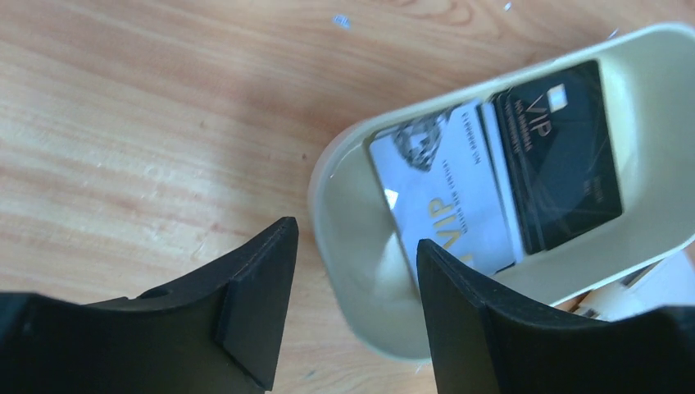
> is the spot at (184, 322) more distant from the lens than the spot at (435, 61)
nope
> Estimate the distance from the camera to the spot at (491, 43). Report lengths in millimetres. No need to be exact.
about 172 mm
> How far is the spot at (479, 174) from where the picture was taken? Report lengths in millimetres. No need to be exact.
about 170 mm
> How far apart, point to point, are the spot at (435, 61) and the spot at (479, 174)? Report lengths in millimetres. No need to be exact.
about 58 mm
